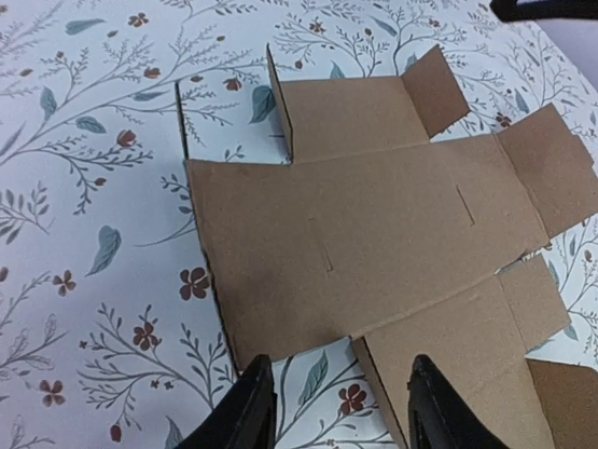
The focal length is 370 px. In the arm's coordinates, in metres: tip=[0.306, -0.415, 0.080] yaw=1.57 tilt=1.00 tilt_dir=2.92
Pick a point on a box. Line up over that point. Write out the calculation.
Box: at (389, 241)
Going straight down, the gripper lands at: (288, 375)
Offset right in the image: about 0.055 m
Offset up in the image: about 0.077 m
Image right, in the arm's axes = (cos(yaw), sin(yaw)) = (cos(1.57), sin(1.57)) = (0.001, 1.000)
Image up, in the arm's axes = (-sin(yaw), cos(yaw)) = (-1.000, 0.001)
Move = offset right * image right + offset up * image up = 0.055 * (0.001, 1.000) + 0.077 * (-1.000, 0.001) = (-0.077, 0.055) m
Target = tip + move = (0.306, -0.415) + (-0.077, 0.055) = (0.229, -0.360) m
Length of the move = sqrt((-0.077)^2 + 0.055^2) = 0.095 m
Lined up already (within 0.02 m)? 0.095 >= 0.02, so no
